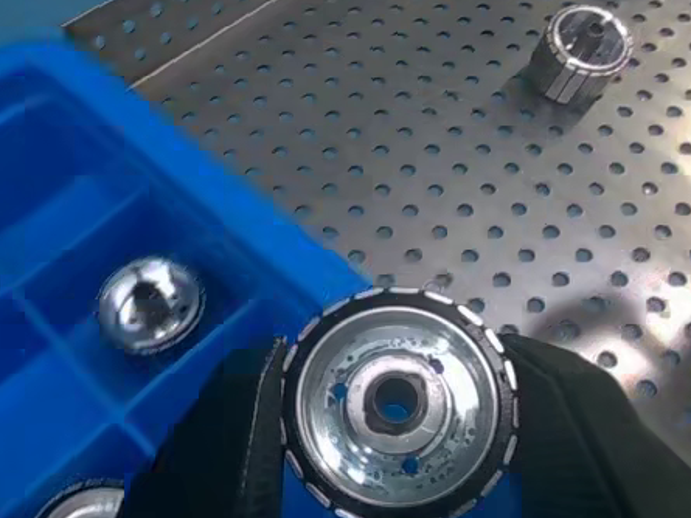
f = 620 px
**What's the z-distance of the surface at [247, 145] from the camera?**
0.264 metres

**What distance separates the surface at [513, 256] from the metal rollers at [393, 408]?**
0.147 metres

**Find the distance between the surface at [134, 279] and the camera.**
0.185 metres

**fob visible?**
No

